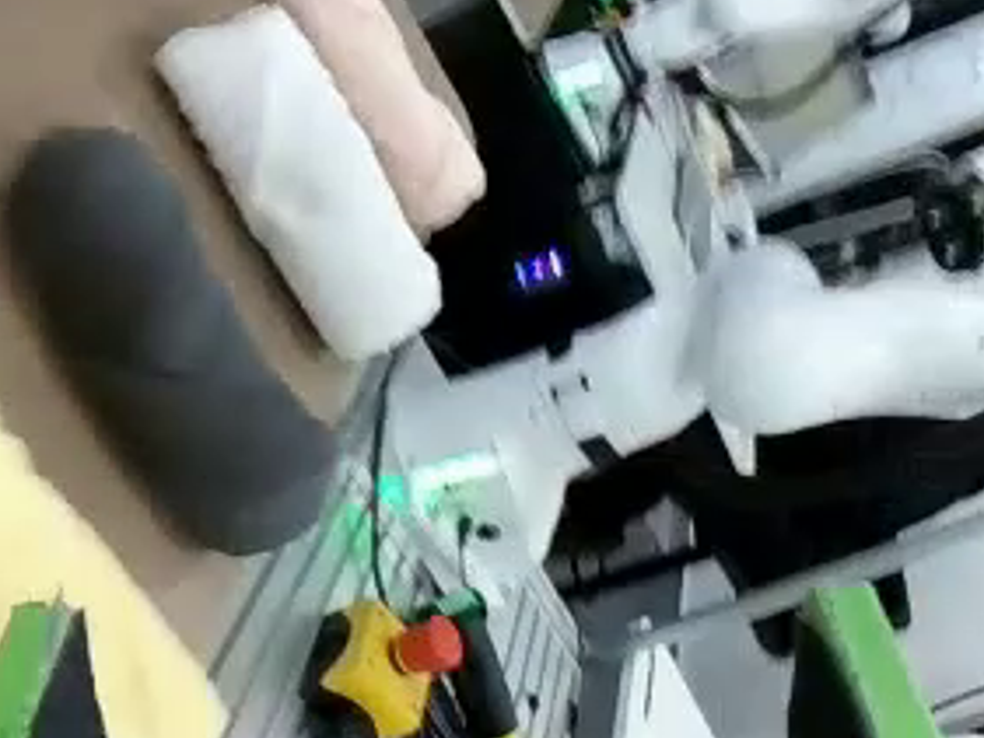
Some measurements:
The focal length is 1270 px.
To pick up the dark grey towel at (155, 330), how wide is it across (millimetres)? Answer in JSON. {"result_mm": 83}
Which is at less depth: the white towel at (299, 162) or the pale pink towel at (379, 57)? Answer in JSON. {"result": "white towel"}
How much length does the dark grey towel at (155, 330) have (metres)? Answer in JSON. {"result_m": 0.210}
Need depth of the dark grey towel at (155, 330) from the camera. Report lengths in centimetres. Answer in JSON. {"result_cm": 52.7}
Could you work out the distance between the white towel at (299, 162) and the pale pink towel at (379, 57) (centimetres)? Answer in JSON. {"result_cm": 19.1}
